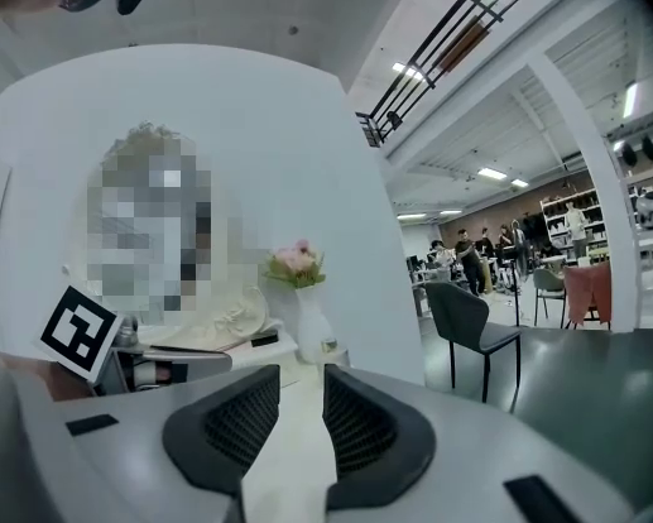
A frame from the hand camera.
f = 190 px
The camera's distance to the surface at [432, 210] comes out to 4392 millimetres.
The camera's distance to the surface at [182, 124] comes out to 467 millimetres.
The camera's distance to the surface at [339, 210] comes out to 652 millimetres.
The camera's distance to the surface at [452, 350] comes out to 1129 millimetres.
The camera's distance to the surface at [334, 325] comes out to 569 millimetres.
The camera's distance to the surface at [354, 132] comes out to 771 millimetres.
